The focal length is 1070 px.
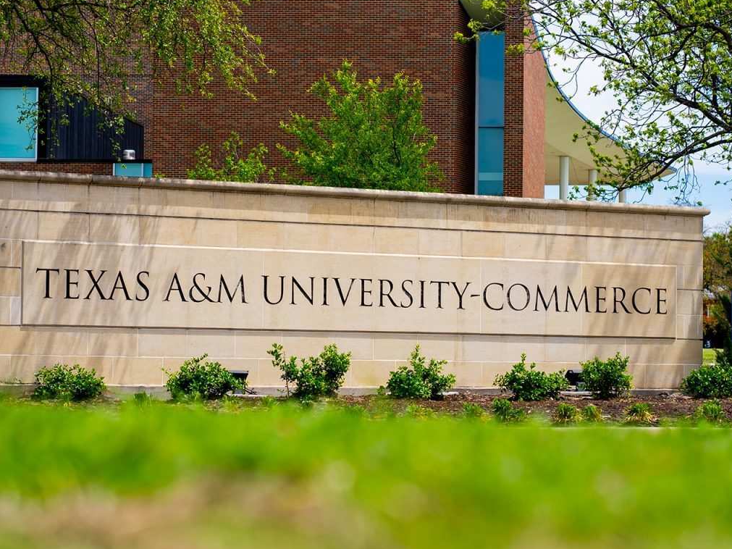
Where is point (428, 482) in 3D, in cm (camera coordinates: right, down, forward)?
(23, 75, 389)

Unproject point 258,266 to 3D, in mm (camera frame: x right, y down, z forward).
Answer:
(-1560, -122, 15654)

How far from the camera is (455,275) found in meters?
16.4

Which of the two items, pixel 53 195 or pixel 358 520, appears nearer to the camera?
pixel 358 520

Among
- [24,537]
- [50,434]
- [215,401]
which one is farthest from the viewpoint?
[215,401]

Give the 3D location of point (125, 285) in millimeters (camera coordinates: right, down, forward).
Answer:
(-3389, 148, 15163)

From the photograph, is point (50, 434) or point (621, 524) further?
point (50, 434)

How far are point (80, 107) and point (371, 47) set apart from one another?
1094 centimetres

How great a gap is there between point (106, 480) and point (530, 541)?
5.19 ft

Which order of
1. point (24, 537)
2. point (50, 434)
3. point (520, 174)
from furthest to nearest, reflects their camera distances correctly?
point (520, 174) > point (50, 434) > point (24, 537)

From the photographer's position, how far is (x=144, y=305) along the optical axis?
50.0ft

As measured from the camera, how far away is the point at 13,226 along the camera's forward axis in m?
14.8

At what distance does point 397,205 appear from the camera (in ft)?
53.3

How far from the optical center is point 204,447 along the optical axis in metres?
4.38

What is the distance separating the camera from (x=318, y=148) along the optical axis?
32.1m

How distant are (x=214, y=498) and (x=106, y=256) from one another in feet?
38.7

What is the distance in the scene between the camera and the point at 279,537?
3.32 metres

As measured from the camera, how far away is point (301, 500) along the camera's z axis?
3.71m

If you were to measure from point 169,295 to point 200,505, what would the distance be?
1189 cm

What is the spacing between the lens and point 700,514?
3.64 m

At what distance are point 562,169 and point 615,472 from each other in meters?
50.6

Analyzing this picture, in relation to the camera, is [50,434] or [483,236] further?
[483,236]

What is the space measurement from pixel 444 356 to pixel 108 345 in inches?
195
